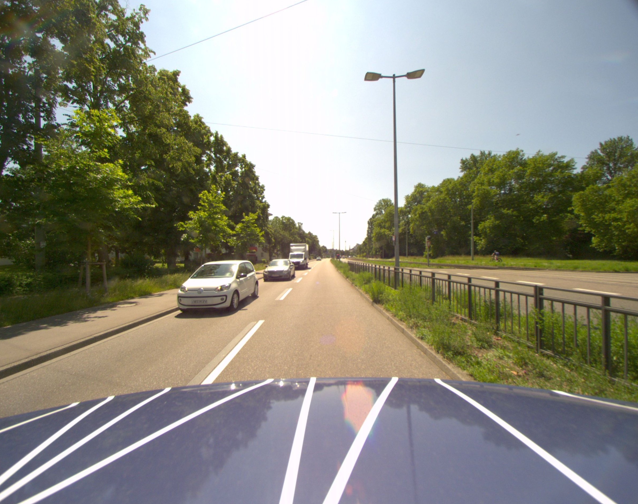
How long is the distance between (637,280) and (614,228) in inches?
1074

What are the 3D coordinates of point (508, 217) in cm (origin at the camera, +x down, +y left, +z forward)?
(-672, -3782, 4949)

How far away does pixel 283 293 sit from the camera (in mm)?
10861

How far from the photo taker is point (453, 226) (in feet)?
190

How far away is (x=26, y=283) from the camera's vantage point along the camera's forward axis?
30.2ft

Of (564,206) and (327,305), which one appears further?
(564,206)

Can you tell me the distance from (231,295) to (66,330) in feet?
11.8

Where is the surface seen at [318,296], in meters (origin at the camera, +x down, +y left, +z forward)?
(1.85, 0.03, 9.87)

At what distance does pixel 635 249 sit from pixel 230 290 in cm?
6047

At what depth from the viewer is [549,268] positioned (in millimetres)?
21901

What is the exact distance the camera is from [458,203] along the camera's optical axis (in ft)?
226

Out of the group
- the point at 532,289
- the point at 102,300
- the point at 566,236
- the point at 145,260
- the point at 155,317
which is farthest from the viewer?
the point at 566,236

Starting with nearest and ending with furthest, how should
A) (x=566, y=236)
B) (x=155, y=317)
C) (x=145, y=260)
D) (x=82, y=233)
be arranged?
1. (x=155, y=317)
2. (x=82, y=233)
3. (x=145, y=260)
4. (x=566, y=236)

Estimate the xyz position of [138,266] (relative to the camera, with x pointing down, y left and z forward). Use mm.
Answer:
(910, 11336, 14804)

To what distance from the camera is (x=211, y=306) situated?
6414 mm

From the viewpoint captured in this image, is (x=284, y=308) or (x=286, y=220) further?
(x=286, y=220)

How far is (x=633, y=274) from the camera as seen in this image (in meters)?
17.1

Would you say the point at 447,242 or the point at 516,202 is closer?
the point at 516,202

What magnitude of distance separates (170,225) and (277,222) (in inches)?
1541

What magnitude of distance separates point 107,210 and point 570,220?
198 feet

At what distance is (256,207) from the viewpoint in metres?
34.7

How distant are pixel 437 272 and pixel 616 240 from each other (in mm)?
39153

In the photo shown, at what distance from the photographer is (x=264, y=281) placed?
52.1 feet
